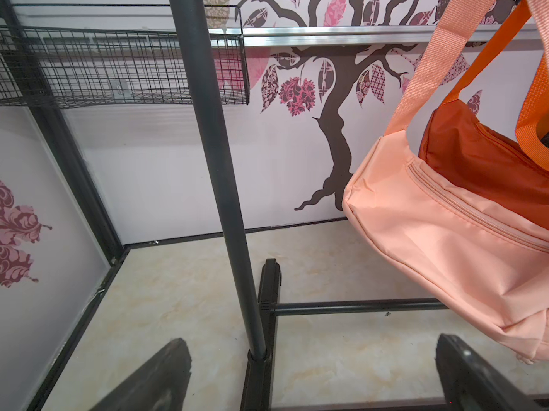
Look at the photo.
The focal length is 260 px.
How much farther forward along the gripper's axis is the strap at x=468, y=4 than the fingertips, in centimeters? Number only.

21.7

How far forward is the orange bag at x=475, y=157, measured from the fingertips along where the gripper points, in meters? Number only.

0.256

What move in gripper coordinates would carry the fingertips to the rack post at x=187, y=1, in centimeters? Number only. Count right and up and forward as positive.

-8.0, 12.5, 14.7

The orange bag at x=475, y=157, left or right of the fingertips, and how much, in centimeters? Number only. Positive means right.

20.9

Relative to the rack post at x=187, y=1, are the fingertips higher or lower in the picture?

Lower.

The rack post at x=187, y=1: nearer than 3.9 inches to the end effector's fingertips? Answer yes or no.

No.

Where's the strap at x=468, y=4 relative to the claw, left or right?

right

